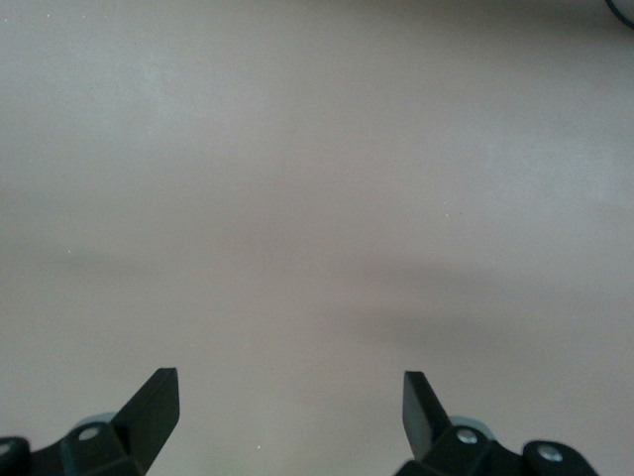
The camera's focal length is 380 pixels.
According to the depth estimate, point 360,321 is 590 mm from the camera.
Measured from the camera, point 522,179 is 557 mm away.
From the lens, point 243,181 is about 548 mm away.
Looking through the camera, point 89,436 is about 105 mm away.
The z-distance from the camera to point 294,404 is 611 mm.
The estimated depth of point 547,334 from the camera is 602 mm.
